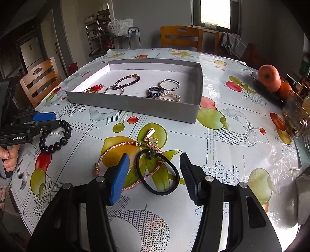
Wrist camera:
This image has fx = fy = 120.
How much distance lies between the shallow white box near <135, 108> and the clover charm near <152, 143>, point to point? 7.0 centimeters
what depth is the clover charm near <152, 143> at 15.5 centimeters
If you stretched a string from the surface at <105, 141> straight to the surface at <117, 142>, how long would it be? 2.1 centimeters
